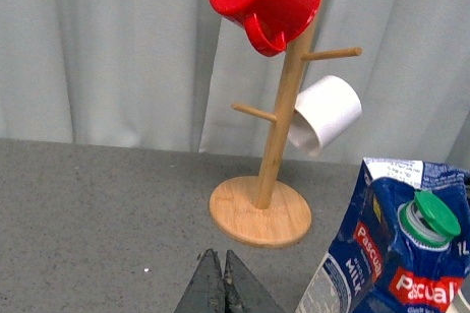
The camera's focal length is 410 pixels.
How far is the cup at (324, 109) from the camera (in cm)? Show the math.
True size ~ 9.2 cm
Edges: (291, 141), (350, 85)
Size in pixels = sqrt((350 - 291)**2 + (141 - 85)**2) = 81 px
Distance from the camera = focal length * true size / size in pixels = 410 * 9.2 / 81 = 46.6 cm
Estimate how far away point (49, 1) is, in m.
0.515
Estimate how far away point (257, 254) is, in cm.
47.0
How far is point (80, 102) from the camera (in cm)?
60.6
